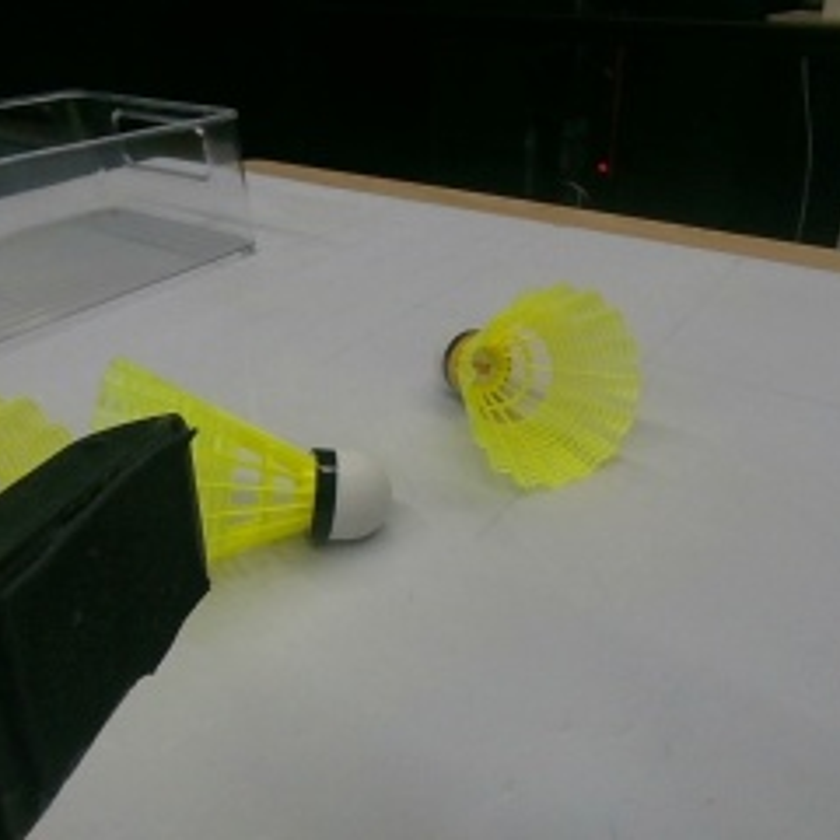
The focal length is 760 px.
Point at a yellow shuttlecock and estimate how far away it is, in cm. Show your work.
Location: (540, 369)
Edges: (512, 305), (593, 467)
Apparent size = √((593 − 512)² + (467 − 305)²) = 181 px
Actual size ≈ 6.1 cm
Depth = focal length × actual size ÷ apparent size = 760 × 6.1 ÷ 181 = 25.6 cm
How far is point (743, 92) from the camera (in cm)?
151.0
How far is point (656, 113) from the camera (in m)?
1.624
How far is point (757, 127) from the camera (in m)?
1.531
